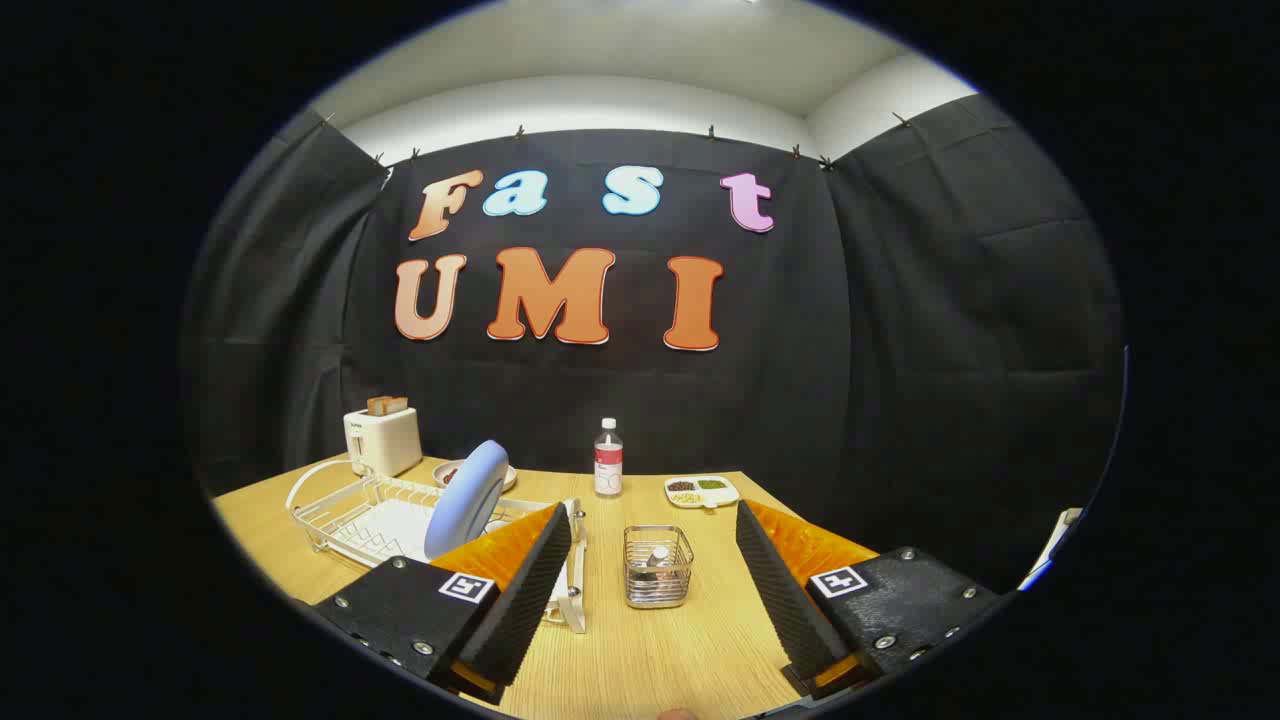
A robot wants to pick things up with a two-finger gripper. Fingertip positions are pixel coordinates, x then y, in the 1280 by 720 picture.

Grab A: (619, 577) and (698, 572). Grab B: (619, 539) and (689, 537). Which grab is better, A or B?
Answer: A

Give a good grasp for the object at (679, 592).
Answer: [[618, 561], [694, 559]]

